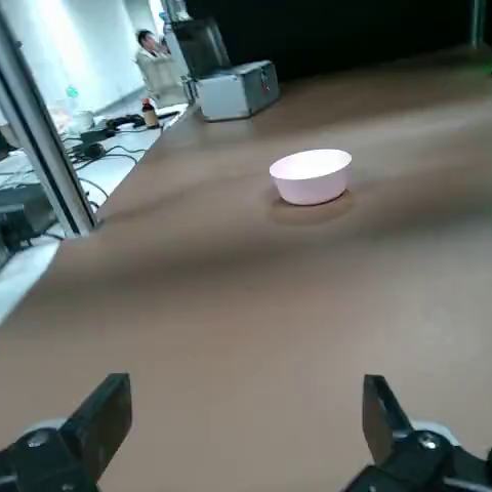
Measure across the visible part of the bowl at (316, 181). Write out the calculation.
True span ≈ 10.3 cm
Edges: (272, 177), (345, 177)
Span in the image = 345 - 272 = 73 px
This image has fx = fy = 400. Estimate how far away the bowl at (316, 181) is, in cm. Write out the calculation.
Depth = focal length * true span / span in the image = 400 * 10.3 / 73 = 56.4 cm
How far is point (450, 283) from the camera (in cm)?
36.7
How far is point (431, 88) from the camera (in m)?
1.041
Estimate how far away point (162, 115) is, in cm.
149.8
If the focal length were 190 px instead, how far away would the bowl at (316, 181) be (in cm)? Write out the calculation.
Depth = focal length * true span / span in the image = 190 * 10.3 / 73 = 26.8 cm
